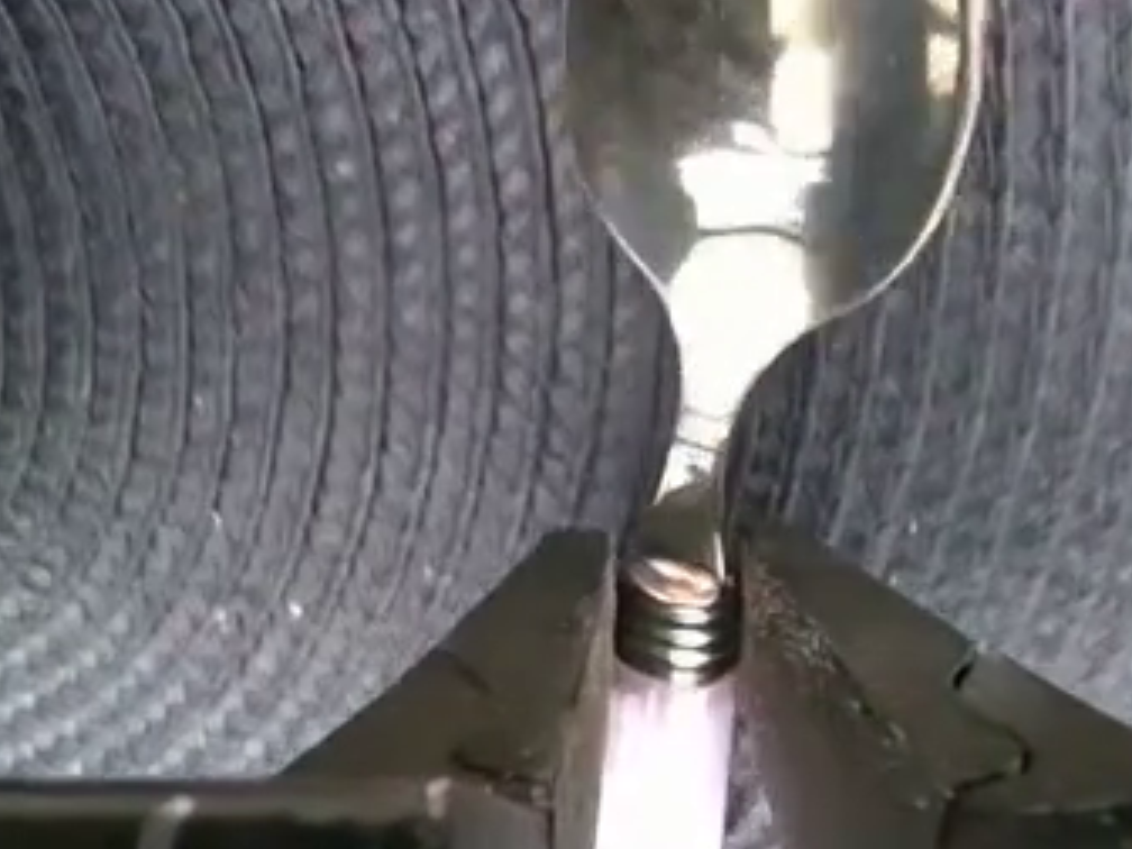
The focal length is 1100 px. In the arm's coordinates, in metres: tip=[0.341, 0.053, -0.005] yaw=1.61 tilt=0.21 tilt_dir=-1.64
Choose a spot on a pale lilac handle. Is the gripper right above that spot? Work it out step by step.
Pale lilac handle: at (662, 813)
Going straight down, the gripper lands at: (687, 549)
Error right in the image ≈ 0.000 m
Error up in the image ≈ -0.019 m
Image right, in the arm's axes = (cos(yaw), sin(yaw)) = (cos(1.61), sin(1.61)) = (-0.039, 0.999)
Image up, in the arm's axes = (-sin(yaw), cos(yaw)) = (-0.999, -0.039)
Move = error right · image right + error up · image up = 0.000 · (-0.039, 0.999) + (-0.019) · (-0.999, -0.039) = (0.019, 0.001) m
Target = tip + move = (0.341, 0.053) + (0.019, 0.001) = (0.360, 0.054) m
Distance to move = √(0.019² + 0.001²) = 0.019 m
Lined up (within 0.02 m)? 0.019 < 0.02, so yes
